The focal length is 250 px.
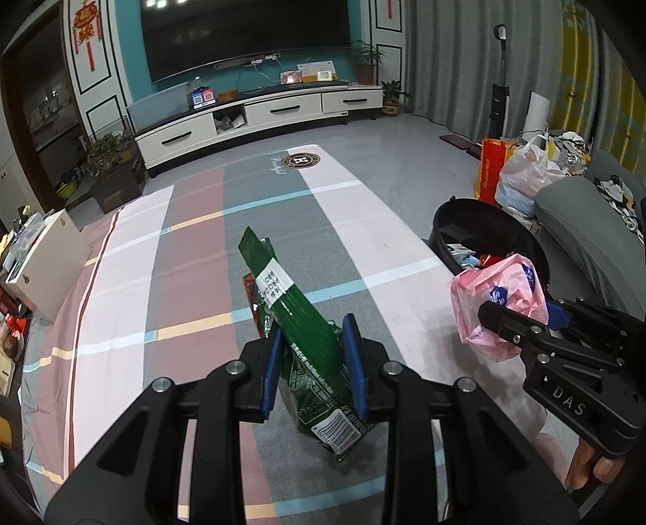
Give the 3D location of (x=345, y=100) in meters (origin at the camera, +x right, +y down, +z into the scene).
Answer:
(0.264, -1.312, 1.742)

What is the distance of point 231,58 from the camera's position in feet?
4.487

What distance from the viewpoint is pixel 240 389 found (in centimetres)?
7.0

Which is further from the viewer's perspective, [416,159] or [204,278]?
[416,159]

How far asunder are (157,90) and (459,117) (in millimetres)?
2600

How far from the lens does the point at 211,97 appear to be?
1406 millimetres

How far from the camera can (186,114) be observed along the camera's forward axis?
1366 millimetres

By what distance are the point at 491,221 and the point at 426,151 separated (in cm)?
141.7

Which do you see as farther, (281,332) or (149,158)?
(149,158)

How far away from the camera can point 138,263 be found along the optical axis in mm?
332

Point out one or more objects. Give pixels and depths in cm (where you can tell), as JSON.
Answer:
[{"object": "white box", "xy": [49, 267]}, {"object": "grey sofa", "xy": [582, 226]}, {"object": "pink bag", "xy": [499, 301], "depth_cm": 12.6}, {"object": "TV cabinet", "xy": [259, 117], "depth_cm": 160.9}, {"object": "green snack packet", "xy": [301, 323], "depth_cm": 10.7}]

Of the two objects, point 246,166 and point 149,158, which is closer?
point 246,166

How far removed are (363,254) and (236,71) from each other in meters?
2.009

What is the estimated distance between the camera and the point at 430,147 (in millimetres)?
1559

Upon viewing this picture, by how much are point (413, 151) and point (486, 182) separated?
2.191 ft

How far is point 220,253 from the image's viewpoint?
13.03 inches

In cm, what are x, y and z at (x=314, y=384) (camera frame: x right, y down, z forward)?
(0.1, 5.7, 10.3)

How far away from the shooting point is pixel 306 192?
0.418 m
